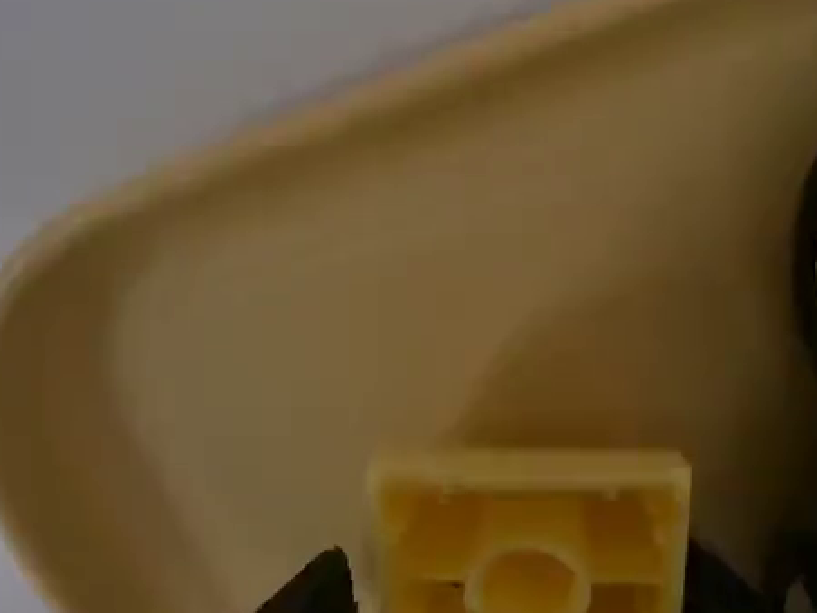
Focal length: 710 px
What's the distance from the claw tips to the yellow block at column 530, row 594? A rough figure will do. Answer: 2 cm
